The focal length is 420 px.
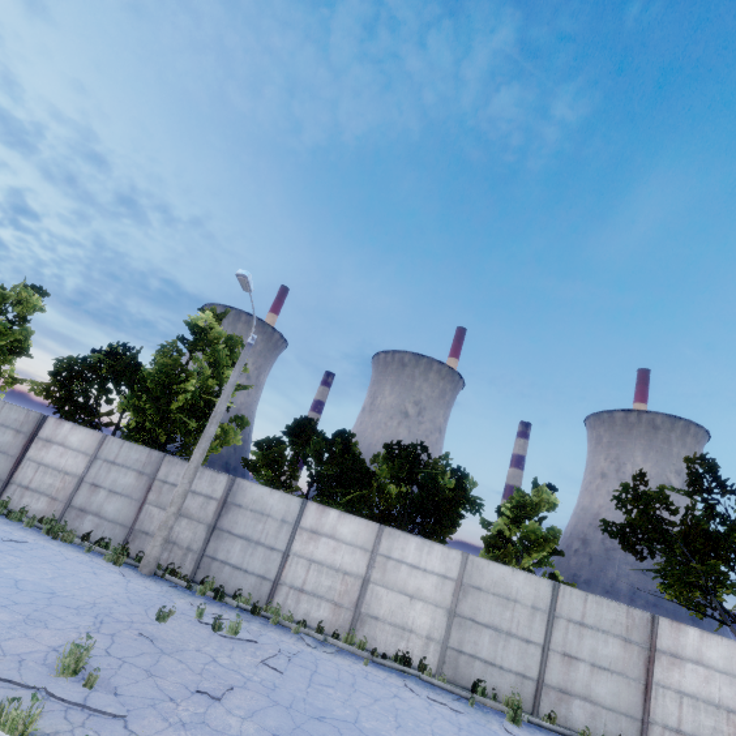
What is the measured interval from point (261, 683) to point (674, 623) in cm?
1217

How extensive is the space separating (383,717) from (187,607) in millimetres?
6152

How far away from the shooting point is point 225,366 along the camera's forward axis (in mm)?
19537

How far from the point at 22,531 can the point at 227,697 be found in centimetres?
1093

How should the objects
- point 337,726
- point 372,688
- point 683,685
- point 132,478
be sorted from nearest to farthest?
1. point 337,726
2. point 372,688
3. point 683,685
4. point 132,478

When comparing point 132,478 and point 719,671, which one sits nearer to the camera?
point 719,671

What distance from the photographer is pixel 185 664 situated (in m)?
8.02

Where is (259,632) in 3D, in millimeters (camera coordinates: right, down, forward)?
(-2940, 7240, 11091)

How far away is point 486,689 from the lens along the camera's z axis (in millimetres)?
11613

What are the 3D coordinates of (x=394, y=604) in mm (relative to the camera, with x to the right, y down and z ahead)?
(887, 7776, 13215)

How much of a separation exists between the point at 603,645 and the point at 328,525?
30.3 ft

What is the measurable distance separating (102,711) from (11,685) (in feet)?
4.36

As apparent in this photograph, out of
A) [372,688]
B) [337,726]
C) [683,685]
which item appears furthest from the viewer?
[683,685]

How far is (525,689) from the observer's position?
11.9 meters

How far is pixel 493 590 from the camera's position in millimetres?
12940

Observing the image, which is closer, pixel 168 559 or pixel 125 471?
pixel 168 559

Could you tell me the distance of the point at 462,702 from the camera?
1087 centimetres

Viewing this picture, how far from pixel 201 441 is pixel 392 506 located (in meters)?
8.94

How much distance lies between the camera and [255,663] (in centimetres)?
908

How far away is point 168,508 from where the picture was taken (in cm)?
1394

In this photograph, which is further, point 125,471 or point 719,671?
point 125,471

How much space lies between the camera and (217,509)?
1490 cm

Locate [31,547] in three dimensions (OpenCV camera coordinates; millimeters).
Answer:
(-9931, 5397, 12378)
